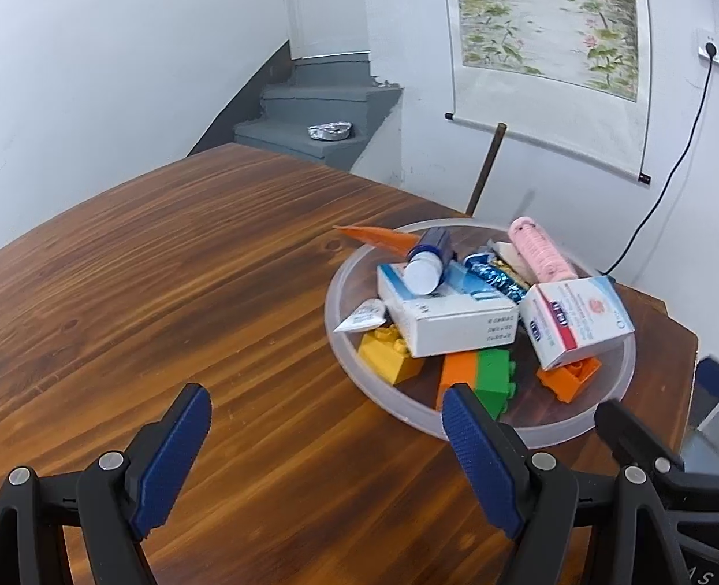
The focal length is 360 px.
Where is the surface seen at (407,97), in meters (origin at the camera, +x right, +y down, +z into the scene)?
(0.223, -0.828, 1.353)

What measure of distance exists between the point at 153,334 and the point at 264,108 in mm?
1995

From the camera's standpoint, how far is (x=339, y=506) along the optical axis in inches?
6.31

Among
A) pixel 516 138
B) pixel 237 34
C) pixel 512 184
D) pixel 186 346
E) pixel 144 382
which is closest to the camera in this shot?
pixel 144 382

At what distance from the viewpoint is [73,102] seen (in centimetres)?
111.9

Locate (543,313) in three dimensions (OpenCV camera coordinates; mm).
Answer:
(105, 11, 183)

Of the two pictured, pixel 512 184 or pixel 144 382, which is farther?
pixel 512 184

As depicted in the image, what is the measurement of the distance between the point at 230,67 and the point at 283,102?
15.53 inches

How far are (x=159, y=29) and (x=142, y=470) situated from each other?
2051mm

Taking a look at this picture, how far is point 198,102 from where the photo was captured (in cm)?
160.2

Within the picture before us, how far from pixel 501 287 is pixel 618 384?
10.3 centimetres

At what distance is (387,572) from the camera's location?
13.1cm

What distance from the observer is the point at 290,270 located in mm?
332

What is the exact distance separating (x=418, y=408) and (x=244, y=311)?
0.180 meters

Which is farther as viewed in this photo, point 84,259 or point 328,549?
point 84,259

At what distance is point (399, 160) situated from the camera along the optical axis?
155.2 centimetres

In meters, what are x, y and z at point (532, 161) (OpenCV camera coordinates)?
(0.605, -0.444, 1.061)

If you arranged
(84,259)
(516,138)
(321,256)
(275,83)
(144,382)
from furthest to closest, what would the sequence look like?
(275,83) > (516,138) > (84,259) > (321,256) > (144,382)

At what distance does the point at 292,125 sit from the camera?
1688 mm

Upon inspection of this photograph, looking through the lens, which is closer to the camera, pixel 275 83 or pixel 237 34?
pixel 237 34

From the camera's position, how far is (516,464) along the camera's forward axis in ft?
0.233

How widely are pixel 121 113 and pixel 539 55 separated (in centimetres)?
185.3

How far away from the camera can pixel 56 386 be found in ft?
0.705
